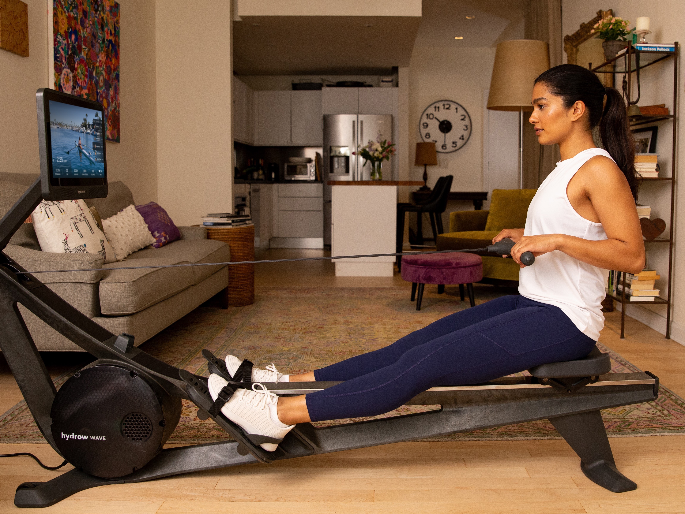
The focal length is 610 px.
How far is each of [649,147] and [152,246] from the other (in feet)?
10.2

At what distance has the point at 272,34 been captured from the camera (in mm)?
6533

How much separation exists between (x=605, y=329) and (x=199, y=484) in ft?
8.54

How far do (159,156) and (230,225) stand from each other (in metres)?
1.59

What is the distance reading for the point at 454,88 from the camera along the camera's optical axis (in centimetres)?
862

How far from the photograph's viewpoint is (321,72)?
8.63 metres

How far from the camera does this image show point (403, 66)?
26.6 feet

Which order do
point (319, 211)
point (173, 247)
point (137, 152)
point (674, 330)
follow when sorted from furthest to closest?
point (319, 211) > point (137, 152) > point (173, 247) > point (674, 330)

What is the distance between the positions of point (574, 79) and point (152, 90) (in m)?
4.60

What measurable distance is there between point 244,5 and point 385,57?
7.86 feet

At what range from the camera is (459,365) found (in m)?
1.46

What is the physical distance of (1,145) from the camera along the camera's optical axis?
3.29m

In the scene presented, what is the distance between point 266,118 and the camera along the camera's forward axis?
851 cm

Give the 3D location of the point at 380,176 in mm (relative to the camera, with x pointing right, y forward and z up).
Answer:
(383, 6133, 812)

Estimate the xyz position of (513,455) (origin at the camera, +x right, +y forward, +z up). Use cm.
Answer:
(53, 185, -61)

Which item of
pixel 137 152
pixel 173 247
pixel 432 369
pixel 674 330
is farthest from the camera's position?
pixel 137 152

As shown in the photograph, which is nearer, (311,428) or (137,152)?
(311,428)

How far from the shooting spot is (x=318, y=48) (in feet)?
23.5

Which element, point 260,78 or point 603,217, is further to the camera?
point 260,78

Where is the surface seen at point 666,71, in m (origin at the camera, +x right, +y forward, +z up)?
(1.87, 3.40, 1.07)

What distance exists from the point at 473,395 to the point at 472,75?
305 inches

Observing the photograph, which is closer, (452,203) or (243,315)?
(243,315)

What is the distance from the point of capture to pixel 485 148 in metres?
8.61
